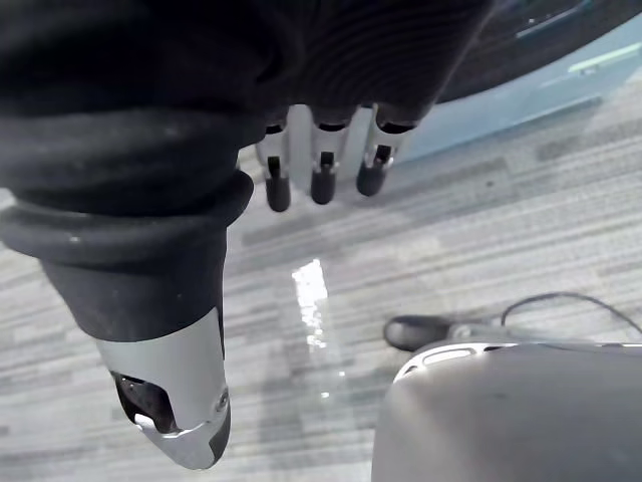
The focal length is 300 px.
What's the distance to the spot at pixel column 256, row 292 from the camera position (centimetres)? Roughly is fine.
67
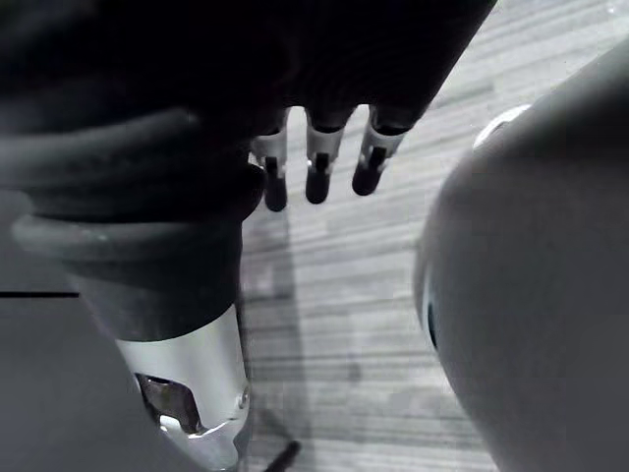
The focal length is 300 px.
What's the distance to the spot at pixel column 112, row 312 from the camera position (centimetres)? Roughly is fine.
7
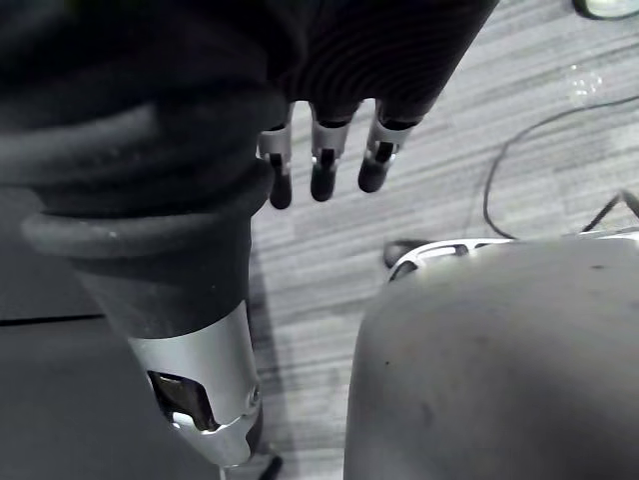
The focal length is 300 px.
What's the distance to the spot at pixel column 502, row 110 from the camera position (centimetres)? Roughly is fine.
54
